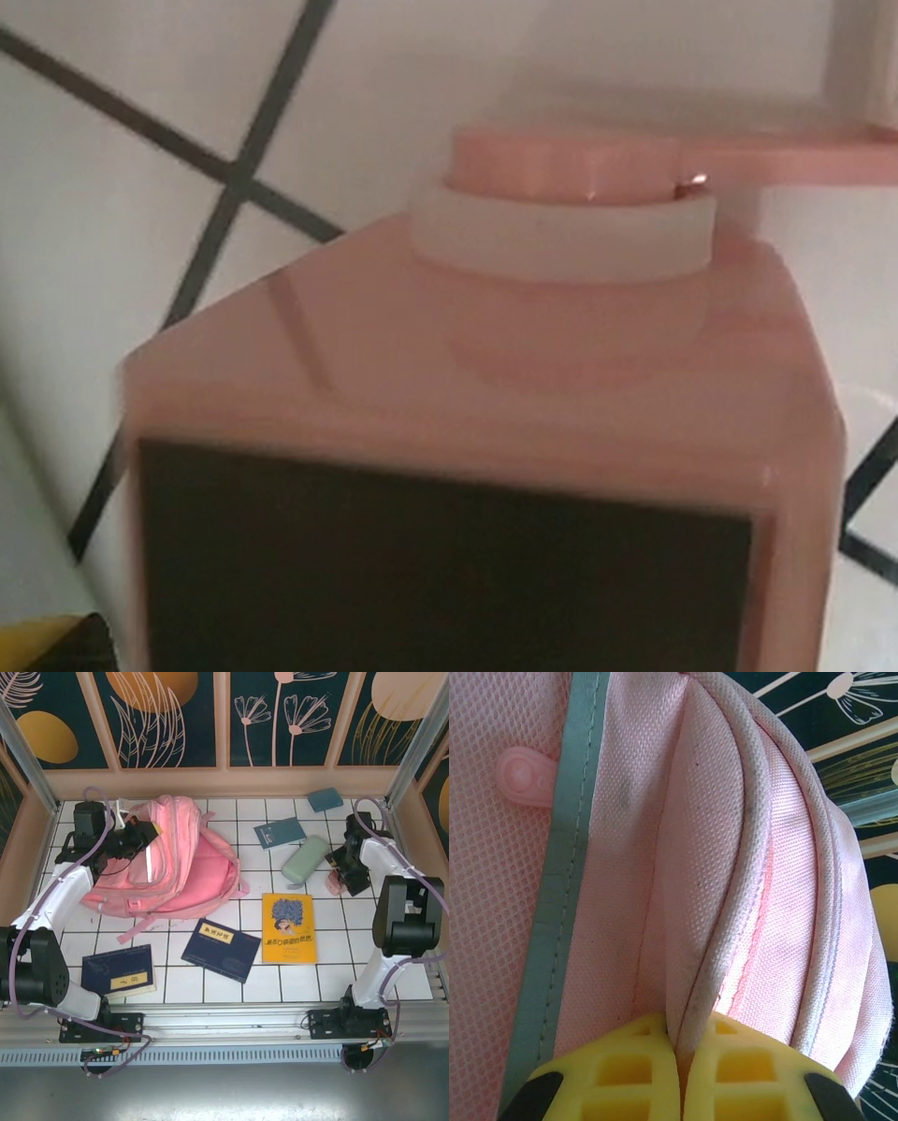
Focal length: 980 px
Looking through the wrist camera, do I go up or down to face the pink sharpener located at (474,388) head-on?
(A) down
(B) up
Answer: (B)
How far is the pink sharpener located at (474,388) from where the picture was taken?
(A) 11.6 inches
(B) 2.7 inches
(C) 5.6 inches
(D) 24.2 inches
Answer: (B)
